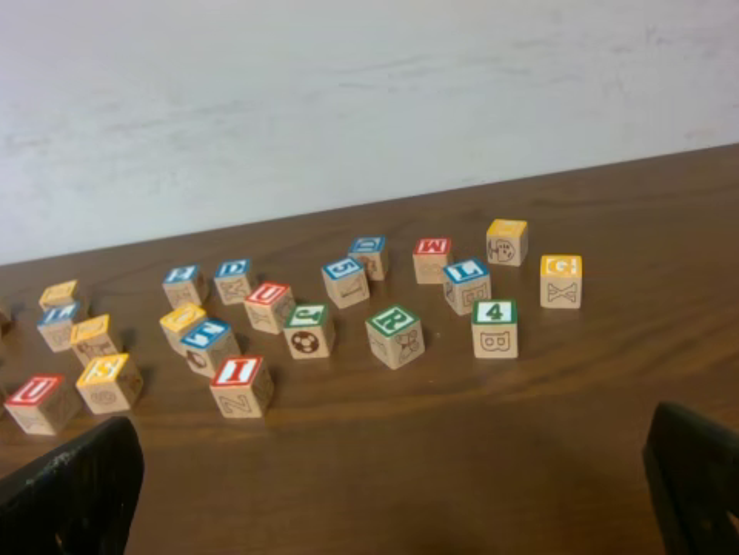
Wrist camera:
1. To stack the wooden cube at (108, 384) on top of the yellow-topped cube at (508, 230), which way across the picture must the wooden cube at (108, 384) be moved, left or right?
right
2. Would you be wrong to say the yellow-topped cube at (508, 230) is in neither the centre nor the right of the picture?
yes
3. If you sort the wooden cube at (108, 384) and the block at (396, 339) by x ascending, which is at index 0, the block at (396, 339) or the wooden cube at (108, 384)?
the wooden cube
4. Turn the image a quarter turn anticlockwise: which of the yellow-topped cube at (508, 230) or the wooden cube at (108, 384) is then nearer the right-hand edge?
the wooden cube
